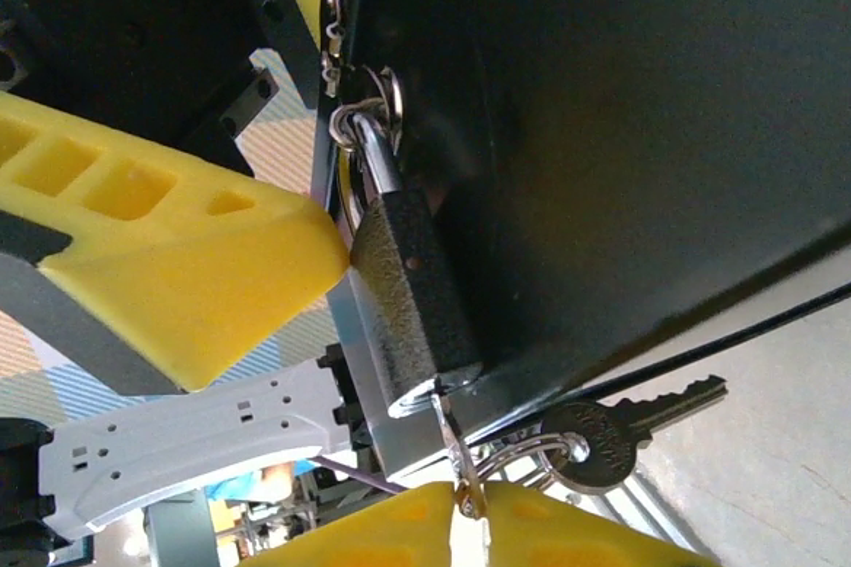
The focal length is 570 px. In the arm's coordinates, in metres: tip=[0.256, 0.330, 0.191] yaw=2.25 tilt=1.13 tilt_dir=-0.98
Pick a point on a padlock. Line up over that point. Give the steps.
Padlock: pixel (408, 292)
Going straight down, the gripper lands: right of the image
Offset right in the image: about -0.006 m
Offset up in the image: about 0.037 m
Image right, in the arm's axes = (cos(yaw), sin(yaw)) = (cos(2.25), sin(2.25)) = (-0.628, 0.778)
Image up, in the arm's axes = (-sin(yaw), cos(yaw)) = (-0.778, -0.628)
Move = offset right * image right + offset up * image up = -0.006 * (-0.628, 0.778) + 0.037 * (-0.778, -0.628) = (-0.025, -0.028) m
New position = tip + move = (0.256, 0.330) + (-0.025, -0.028) = (0.231, 0.302) m
Distance to move = sqrt((-0.025)^2 + (-0.028)^2) = 0.038 m
Lined up before the move (within 0.02 m)? 0.038 >= 0.02, so no
